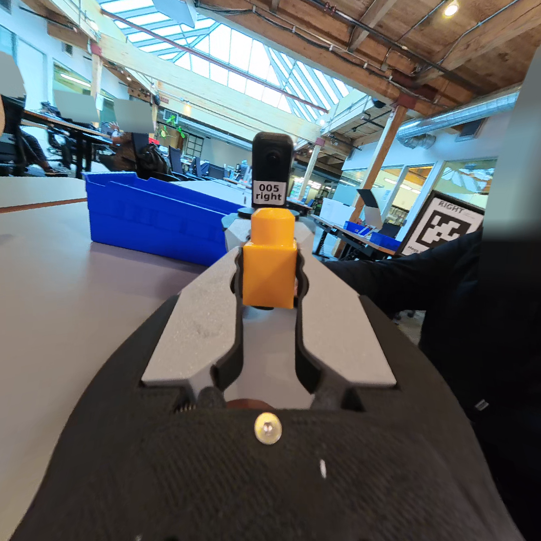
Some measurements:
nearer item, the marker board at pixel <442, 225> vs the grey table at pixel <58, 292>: the grey table
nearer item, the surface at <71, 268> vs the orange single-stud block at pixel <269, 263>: the orange single-stud block at pixel <269, 263>
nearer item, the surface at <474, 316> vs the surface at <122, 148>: the surface at <474, 316>
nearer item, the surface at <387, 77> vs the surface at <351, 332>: the surface at <351, 332>
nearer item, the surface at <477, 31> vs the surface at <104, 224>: the surface at <104, 224>
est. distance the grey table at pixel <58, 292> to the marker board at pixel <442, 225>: 47.1 in
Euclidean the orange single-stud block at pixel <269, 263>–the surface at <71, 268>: 11.3 in
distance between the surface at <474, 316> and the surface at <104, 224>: 22.9 in
